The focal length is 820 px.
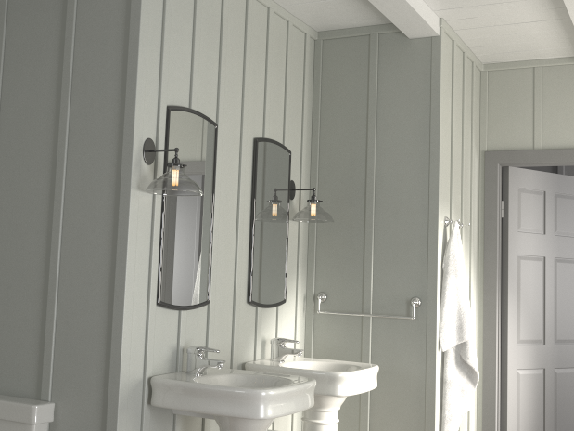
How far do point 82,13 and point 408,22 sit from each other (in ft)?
5.86

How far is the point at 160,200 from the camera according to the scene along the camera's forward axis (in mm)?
3381

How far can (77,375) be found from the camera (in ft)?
10.6

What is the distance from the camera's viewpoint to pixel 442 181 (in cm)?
460

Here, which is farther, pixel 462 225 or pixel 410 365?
pixel 462 225

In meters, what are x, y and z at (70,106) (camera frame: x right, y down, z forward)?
(-0.91, -0.46, 3.38)

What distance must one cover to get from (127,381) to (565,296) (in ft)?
11.5

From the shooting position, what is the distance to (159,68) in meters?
3.39

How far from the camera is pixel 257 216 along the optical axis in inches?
164

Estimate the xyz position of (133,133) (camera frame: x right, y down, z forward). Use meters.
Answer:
(-0.61, -0.33, 3.21)

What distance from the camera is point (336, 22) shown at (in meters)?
4.69

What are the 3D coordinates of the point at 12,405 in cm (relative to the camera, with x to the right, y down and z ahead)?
(-109, 75, 321)

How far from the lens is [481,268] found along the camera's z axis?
17.6 ft

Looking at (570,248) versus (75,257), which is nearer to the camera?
(75,257)

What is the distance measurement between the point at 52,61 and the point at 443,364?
264cm

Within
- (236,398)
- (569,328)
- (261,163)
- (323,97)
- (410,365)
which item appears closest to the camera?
(236,398)

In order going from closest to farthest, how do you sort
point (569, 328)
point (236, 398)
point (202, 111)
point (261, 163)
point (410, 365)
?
point (236, 398), point (202, 111), point (261, 163), point (410, 365), point (569, 328)

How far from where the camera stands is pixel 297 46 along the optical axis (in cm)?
465

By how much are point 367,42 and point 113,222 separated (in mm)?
2164

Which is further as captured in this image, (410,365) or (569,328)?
(569,328)

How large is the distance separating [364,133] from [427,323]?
112 centimetres

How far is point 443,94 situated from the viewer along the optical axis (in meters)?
4.63

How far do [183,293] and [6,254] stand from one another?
2.55 feet
